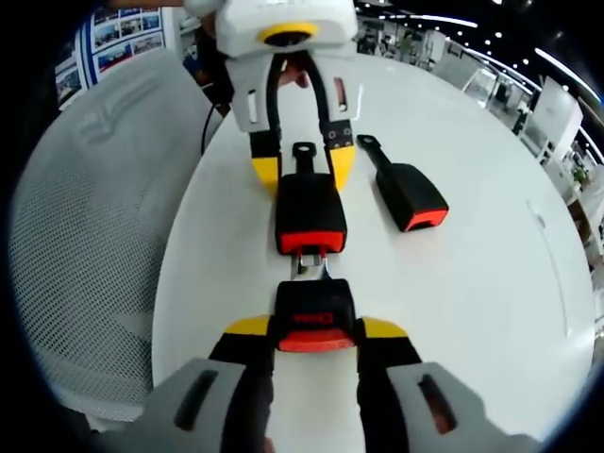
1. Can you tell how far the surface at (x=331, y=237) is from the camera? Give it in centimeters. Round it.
The camera is 14 centimeters from the surface at (x=331, y=237).
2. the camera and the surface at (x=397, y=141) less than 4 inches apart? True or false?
False.
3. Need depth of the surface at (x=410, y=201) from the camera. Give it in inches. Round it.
About 6 inches.
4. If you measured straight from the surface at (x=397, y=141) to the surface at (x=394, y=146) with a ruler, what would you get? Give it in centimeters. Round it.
Best guess: 2 centimeters.
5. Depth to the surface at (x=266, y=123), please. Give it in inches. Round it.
The depth is 5 inches.
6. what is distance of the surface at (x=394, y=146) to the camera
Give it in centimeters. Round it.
Somewhere near 24 centimeters.
